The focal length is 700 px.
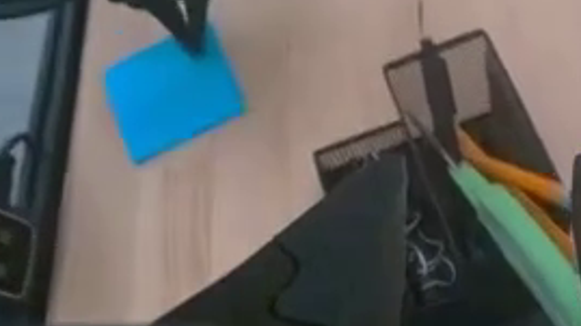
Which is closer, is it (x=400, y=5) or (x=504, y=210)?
(x=504, y=210)

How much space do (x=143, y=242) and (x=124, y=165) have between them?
0.055m

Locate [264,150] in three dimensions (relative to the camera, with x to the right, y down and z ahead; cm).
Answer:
(-1.4, -0.9, 44.4)

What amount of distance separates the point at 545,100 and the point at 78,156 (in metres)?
0.297

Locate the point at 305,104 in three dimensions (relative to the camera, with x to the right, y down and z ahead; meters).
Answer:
(0.011, -0.037, 0.448)

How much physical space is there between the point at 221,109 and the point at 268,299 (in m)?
0.400

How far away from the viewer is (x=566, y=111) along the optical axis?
39.5cm

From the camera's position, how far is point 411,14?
0.451 meters

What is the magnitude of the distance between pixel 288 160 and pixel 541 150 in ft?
0.564

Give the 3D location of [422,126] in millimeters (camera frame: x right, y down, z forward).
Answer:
(65, -18, 338)

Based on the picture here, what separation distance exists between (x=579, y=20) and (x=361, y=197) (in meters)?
0.383

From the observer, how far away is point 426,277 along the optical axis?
0.361m

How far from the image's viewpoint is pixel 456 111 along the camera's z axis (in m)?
0.329

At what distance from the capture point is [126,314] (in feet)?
1.407

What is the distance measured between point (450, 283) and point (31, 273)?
0.238m

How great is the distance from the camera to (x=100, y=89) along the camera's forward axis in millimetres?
498

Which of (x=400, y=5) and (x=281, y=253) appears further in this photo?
(x=400, y=5)

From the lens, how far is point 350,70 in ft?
1.470

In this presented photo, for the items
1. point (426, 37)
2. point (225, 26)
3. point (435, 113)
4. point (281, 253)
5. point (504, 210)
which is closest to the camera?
point (281, 253)

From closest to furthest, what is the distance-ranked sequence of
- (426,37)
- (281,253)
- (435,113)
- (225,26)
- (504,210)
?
(281,253), (504,210), (435,113), (426,37), (225,26)

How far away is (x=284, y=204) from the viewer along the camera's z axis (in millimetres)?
426

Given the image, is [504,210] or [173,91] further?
[173,91]

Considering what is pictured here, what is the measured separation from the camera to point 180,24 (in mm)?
434
